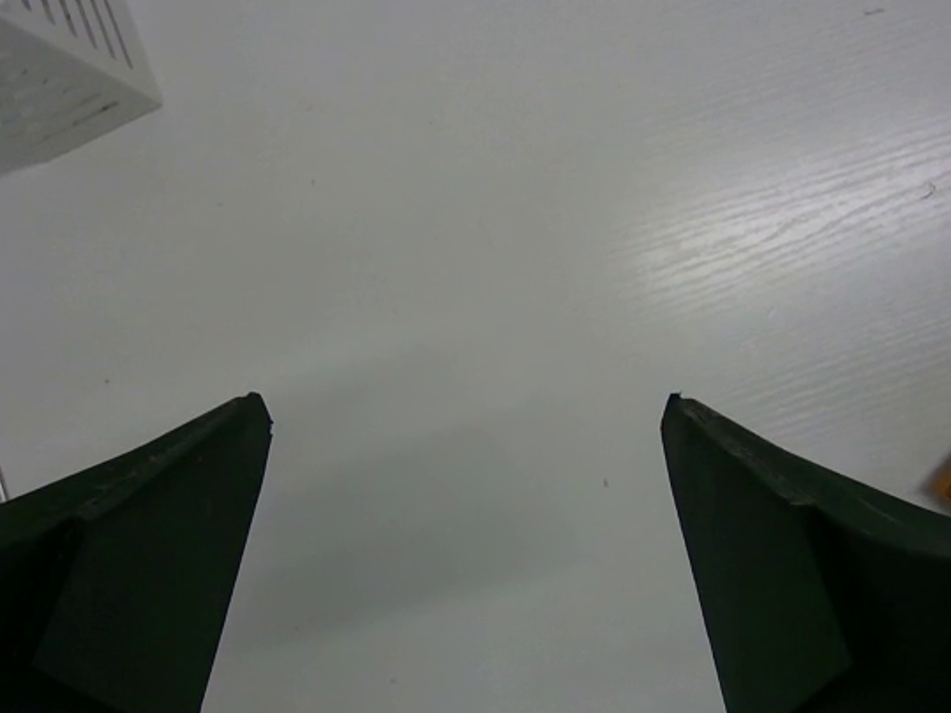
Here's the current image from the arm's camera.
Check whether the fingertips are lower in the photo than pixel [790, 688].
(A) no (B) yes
(A) no
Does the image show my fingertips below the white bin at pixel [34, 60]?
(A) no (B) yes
(B) yes
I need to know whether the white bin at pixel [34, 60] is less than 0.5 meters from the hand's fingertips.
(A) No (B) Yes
(B) Yes
